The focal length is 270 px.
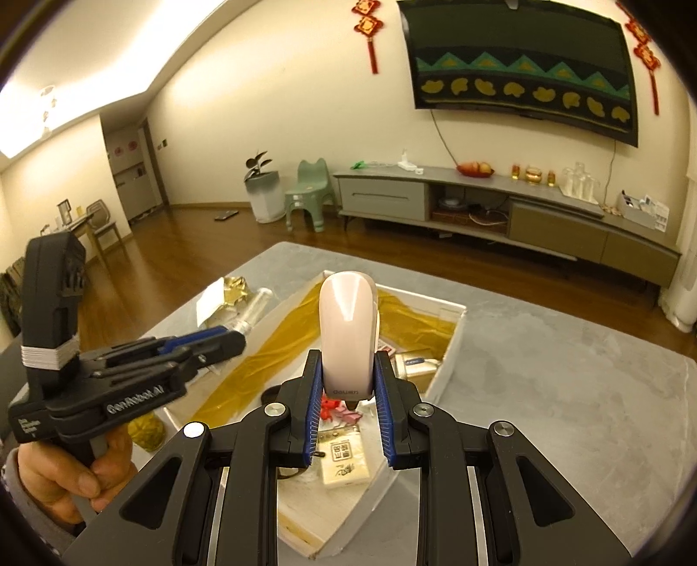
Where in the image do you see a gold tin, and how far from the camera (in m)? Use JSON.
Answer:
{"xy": [413, 364], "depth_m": 0.333}

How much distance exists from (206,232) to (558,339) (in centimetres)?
291.8

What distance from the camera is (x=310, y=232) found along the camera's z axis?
2.031m

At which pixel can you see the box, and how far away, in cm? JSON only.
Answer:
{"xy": [453, 344], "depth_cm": 27.1}

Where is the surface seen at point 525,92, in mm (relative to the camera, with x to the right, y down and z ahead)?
(962, -1044, 890)

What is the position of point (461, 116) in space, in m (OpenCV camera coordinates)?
(0.715, -1.052, 1.283)

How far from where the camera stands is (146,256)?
7.851ft

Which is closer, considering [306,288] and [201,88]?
[306,288]

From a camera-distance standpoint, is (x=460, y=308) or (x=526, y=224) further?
(x=526, y=224)

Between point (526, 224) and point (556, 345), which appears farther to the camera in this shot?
point (526, 224)

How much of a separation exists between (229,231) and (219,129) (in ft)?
4.558

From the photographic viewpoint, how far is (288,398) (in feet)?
0.282

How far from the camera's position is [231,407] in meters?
0.312

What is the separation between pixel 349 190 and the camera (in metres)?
1.693

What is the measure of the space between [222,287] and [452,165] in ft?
5.200

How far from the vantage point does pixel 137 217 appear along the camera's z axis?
13.137ft

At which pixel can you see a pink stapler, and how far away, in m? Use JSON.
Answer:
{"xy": [346, 322], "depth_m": 0.109}

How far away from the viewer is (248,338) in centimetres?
31.3

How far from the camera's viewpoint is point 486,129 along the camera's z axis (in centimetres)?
124.1

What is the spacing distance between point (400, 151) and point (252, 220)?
158.8cm
